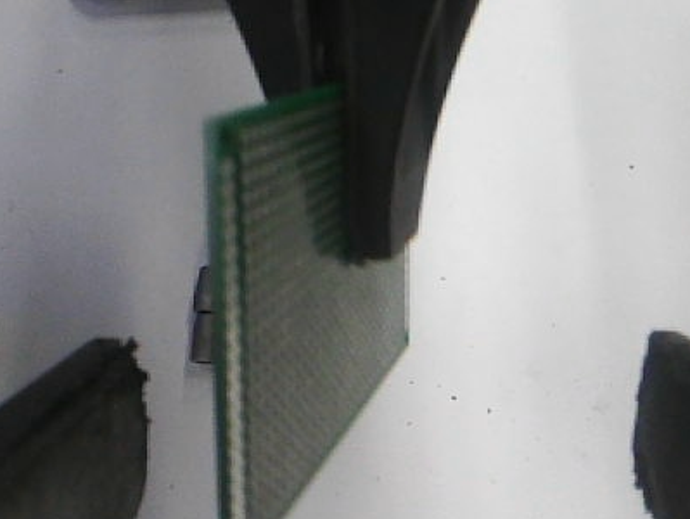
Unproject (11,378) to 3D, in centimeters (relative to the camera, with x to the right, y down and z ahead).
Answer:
(-13.4, 4.7, 35.3)

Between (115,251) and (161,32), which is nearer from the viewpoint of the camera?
(115,251)

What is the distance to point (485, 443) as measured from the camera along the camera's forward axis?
326 mm

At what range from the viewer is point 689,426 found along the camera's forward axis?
104mm

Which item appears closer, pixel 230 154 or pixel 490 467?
pixel 230 154

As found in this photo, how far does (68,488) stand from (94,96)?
12.52 inches

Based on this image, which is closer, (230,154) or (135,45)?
(230,154)

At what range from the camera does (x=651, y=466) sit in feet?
0.383

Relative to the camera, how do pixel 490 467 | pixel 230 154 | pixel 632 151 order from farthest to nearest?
pixel 632 151 > pixel 490 467 > pixel 230 154

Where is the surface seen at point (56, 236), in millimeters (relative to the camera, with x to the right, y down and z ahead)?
(-123, -10, 368)

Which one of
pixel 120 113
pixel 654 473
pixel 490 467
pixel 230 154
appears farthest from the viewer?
pixel 120 113

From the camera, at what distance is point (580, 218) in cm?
34.5

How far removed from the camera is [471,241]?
13.68 inches

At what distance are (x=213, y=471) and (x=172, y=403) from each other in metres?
0.031

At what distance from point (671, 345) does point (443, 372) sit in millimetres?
226

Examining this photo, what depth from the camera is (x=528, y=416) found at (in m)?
0.327

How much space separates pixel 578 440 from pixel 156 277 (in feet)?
0.591

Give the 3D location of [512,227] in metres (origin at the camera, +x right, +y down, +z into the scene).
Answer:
(0.069, -0.013, 0.347)

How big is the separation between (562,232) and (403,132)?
0.770 feet

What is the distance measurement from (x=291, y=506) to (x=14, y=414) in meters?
0.049

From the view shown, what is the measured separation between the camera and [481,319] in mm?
339

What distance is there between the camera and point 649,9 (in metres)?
0.367

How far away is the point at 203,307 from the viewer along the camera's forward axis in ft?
1.116
